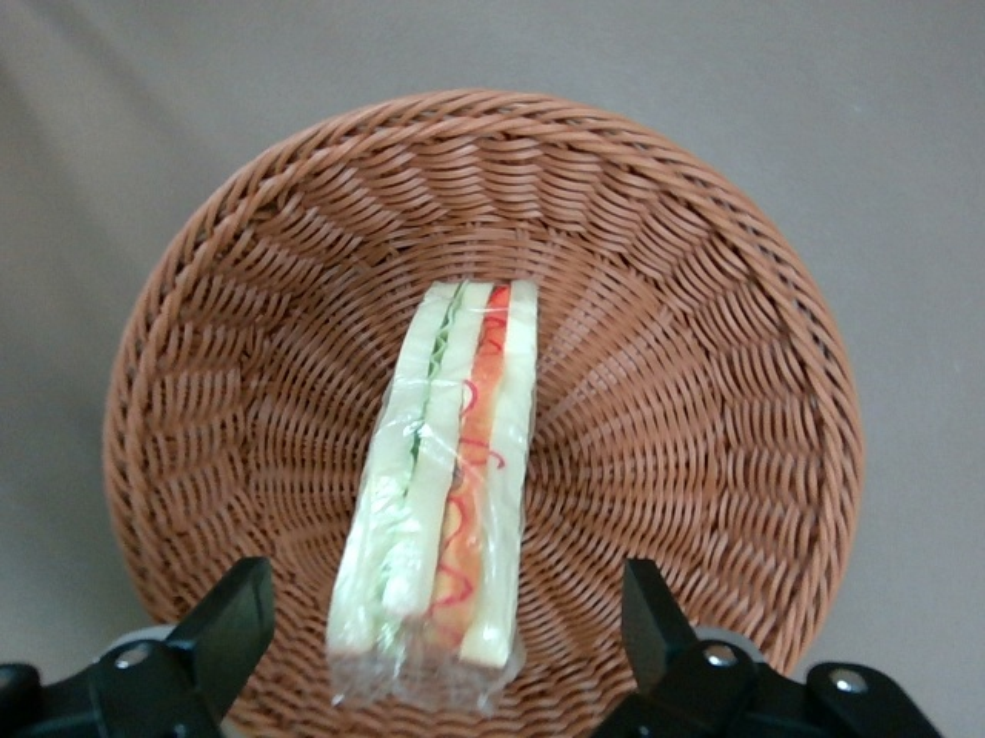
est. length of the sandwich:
15.3 centimeters
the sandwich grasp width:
5.1 centimeters
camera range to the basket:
26.1 centimeters
